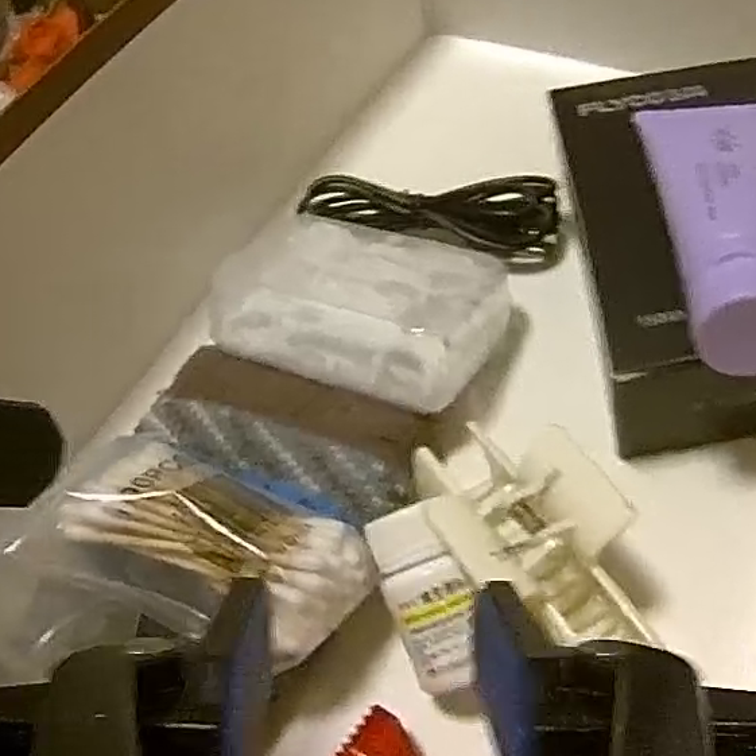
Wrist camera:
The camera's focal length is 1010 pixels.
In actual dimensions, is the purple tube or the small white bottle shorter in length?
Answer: the small white bottle
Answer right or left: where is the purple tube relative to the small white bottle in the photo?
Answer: right
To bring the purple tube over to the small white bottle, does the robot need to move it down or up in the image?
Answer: down
